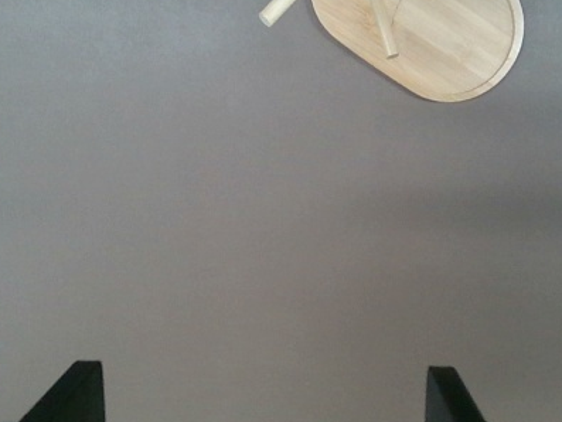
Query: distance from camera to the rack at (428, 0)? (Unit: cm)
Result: The rack at (428, 0) sits 51.8 cm from the camera.
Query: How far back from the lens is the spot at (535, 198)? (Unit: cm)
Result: Along the camera's viewing axis, the spot at (535, 198) is 57.3 cm out.
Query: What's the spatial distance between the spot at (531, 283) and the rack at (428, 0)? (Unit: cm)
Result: Between the spot at (531, 283) and the rack at (428, 0), the distance is 32.5 cm.
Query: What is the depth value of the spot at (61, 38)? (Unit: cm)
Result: The estimated depth of the spot at (61, 38) from the camera is 56.0 cm.
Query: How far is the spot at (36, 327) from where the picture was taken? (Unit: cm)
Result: Relative to the camera, the spot at (36, 327) sits at a depth of 65.7 cm.
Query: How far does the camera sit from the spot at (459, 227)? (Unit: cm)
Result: In this image, the depth of the spot at (459, 227) is roughly 58.8 cm.
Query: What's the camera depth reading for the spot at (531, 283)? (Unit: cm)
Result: In this image, the depth of the spot at (531, 283) is roughly 60.0 cm.
